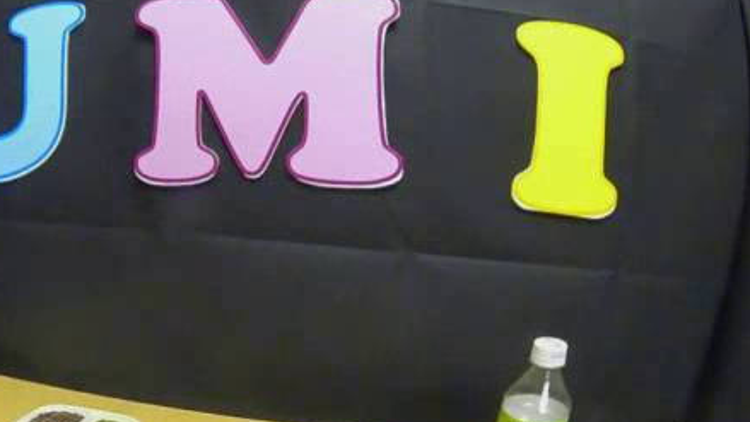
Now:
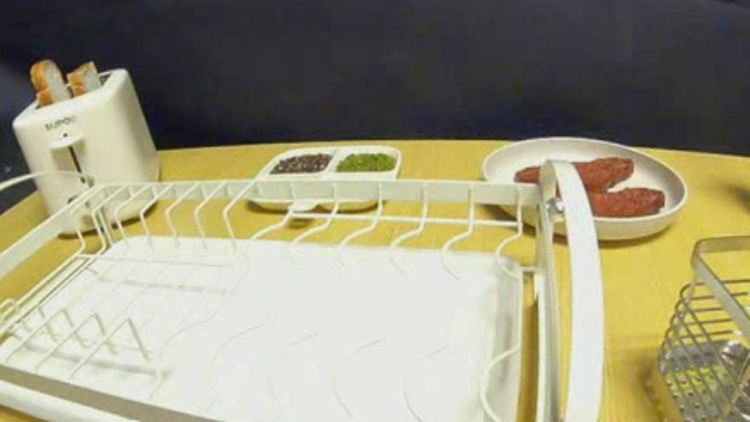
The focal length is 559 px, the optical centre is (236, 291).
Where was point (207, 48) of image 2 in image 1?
[10, 278]
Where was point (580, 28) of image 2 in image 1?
[362, 302]
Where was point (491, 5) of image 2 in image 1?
[271, 276]
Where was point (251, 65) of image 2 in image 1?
[44, 302]
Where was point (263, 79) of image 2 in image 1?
[52, 317]
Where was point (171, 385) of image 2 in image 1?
out of view
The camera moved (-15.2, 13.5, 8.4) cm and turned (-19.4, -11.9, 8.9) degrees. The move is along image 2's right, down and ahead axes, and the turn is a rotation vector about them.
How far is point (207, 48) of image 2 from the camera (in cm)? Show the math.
Same point in image 1: (10, 278)
Lens distortion: too large to triangulate
Depth: about 71.5 cm
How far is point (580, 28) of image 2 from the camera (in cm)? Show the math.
Same point in image 1: (362, 302)
Lens distortion: too large to triangulate
Depth: about 53.2 cm
